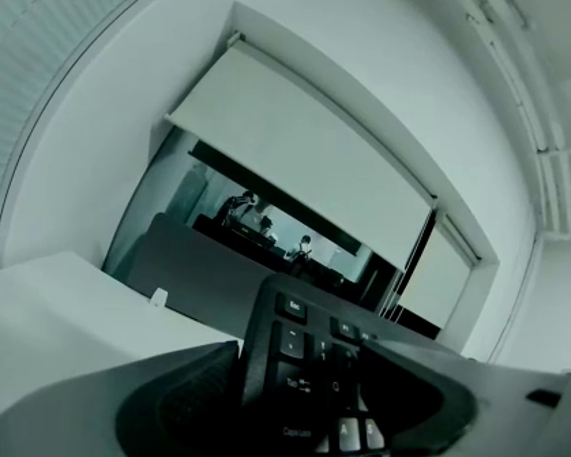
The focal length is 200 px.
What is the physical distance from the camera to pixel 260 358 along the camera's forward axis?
0.090m

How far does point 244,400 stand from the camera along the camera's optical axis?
0.071 meters

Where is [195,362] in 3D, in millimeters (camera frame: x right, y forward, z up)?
(-36, 68, -52)

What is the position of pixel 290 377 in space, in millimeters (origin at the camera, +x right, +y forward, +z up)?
(2, 85, -71)

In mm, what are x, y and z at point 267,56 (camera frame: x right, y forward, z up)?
(-64, 556, 548)

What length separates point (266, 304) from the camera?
11.0 cm

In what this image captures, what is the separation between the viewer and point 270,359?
9.1 centimetres

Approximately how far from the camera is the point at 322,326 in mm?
108

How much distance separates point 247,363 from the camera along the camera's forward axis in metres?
0.086

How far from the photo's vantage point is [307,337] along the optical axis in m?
0.102

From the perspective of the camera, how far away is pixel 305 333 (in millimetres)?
103

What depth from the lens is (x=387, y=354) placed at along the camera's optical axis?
0.076m

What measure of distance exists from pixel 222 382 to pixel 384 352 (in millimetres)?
77

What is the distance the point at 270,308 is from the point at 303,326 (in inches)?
0.81
